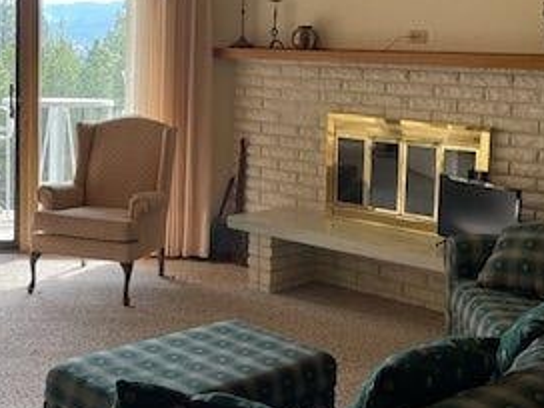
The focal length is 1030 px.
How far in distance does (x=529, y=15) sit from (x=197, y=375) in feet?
9.90

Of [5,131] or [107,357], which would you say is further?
[5,131]

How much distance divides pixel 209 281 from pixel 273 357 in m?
2.79

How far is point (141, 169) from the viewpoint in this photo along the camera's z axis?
620cm

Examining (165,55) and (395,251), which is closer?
(395,251)

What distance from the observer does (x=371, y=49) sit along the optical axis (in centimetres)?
602

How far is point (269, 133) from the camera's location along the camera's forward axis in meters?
6.62

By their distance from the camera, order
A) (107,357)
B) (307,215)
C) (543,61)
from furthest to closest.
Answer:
(307,215)
(543,61)
(107,357)

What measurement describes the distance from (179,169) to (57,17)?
1301mm

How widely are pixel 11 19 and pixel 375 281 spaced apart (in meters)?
2.87

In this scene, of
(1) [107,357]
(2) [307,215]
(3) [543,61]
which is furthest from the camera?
(2) [307,215]

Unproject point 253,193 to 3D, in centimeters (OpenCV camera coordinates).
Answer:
(-13, -7, 677)

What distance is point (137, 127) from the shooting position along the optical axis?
624cm

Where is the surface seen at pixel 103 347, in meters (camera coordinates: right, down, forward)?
(-0.80, 0.68, 4.92)

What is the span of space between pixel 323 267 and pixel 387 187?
2.40ft

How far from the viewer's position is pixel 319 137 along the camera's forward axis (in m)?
6.33

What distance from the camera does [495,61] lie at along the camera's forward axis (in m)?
5.31

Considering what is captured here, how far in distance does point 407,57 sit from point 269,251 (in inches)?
53.7

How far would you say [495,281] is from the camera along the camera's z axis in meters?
4.51

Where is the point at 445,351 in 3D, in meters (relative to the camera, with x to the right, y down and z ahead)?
(0.37, 0.32, 2.38)

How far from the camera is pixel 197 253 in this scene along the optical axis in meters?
6.83

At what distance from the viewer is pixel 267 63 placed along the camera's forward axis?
21.5 feet

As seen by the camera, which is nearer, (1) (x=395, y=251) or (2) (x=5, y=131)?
(1) (x=395, y=251)
